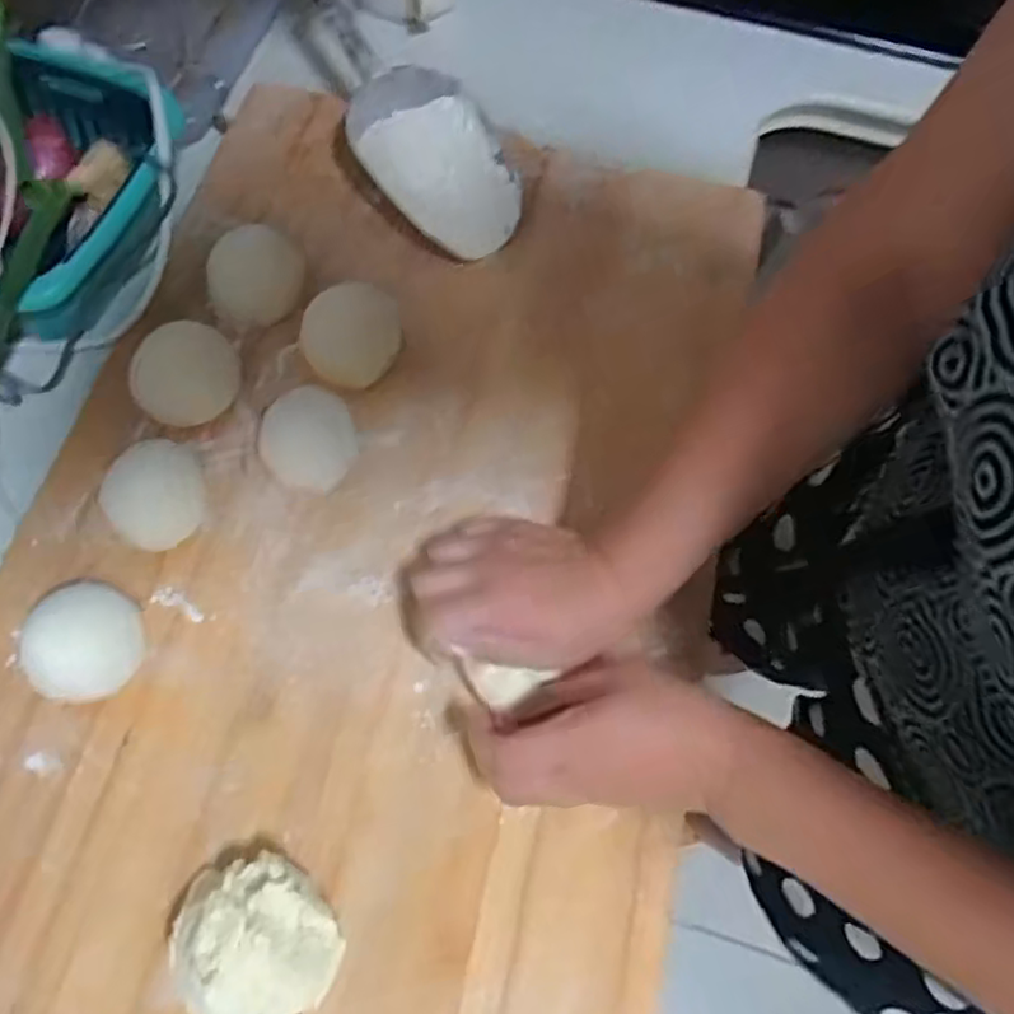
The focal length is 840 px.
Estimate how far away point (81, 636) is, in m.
0.441
